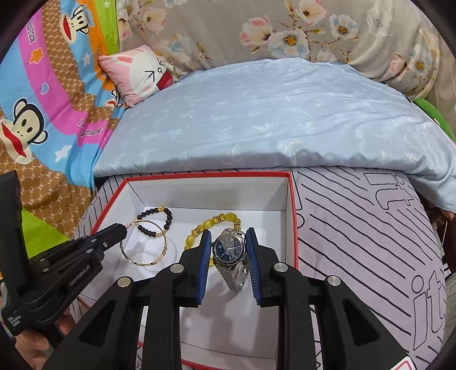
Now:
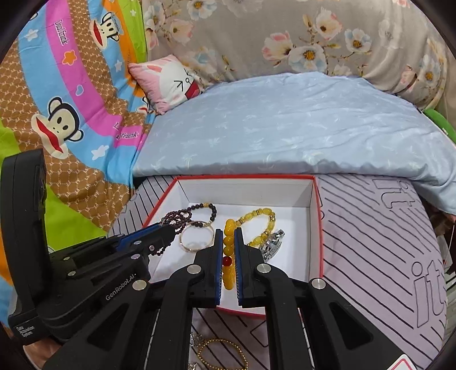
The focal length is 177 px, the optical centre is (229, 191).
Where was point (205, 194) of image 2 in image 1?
[159, 197]
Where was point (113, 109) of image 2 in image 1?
[80, 105]
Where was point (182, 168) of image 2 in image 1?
[139, 166]
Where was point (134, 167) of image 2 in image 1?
[95, 167]
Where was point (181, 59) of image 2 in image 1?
[154, 49]
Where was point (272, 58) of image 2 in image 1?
[250, 43]
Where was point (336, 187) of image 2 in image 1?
[319, 184]
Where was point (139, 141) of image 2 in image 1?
[103, 138]
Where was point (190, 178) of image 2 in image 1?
[140, 178]
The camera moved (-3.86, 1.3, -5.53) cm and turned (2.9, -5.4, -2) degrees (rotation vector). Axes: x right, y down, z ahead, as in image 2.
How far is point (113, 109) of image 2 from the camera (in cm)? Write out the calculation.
Same point in image 1: (80, 105)
Lens distortion: too large to triangulate
Depth by eye ≈ 55.0 cm
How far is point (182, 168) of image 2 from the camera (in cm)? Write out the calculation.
Same point in image 1: (139, 166)
Lens distortion: too large to triangulate
Depth by eye ≈ 38.6 cm
